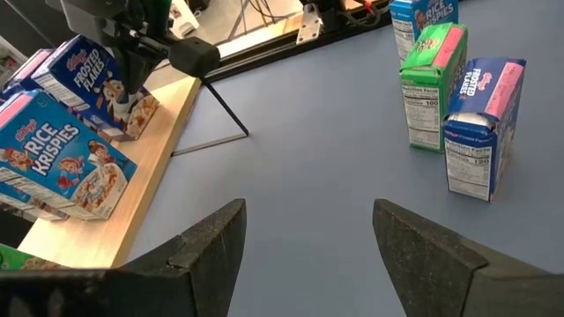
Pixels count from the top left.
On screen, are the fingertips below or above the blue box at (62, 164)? Below
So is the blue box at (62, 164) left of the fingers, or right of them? Left
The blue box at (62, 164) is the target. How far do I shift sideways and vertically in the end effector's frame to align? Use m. 0.220 meters to the left, 0.038 meters down
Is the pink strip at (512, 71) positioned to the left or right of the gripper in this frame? Right
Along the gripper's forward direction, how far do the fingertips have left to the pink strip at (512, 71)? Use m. About 0.131 meters
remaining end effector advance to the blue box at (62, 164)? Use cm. About 15.2 centimeters
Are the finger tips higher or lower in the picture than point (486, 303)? Higher
